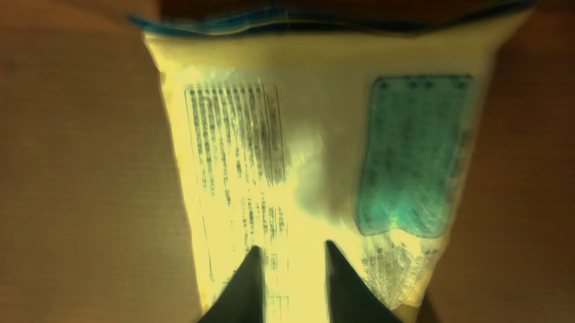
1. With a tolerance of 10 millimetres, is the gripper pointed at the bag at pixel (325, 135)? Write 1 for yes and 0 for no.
0
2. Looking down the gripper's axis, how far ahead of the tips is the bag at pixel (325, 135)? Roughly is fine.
61 millimetres
